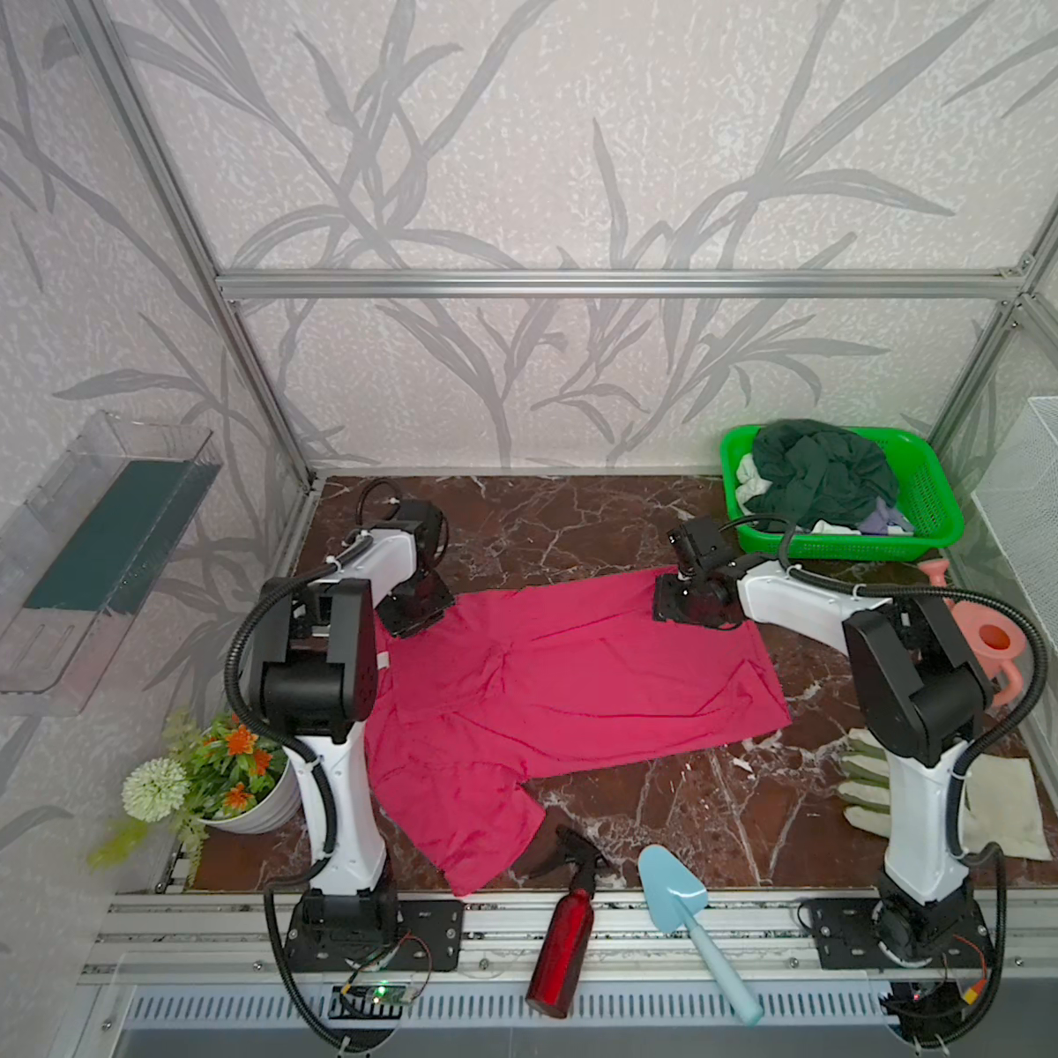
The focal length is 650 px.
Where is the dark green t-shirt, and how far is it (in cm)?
(817, 471), 106.5 cm
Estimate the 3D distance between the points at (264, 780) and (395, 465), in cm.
68.1
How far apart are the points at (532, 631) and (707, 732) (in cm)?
30.2
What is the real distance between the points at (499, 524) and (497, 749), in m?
0.421
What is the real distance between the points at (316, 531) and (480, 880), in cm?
66.5
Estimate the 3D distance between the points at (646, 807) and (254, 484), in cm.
83.5
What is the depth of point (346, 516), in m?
1.183
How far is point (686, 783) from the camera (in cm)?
87.0
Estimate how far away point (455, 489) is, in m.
1.230
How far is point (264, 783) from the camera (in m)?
0.742
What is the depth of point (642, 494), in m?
1.212
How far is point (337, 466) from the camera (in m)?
1.270
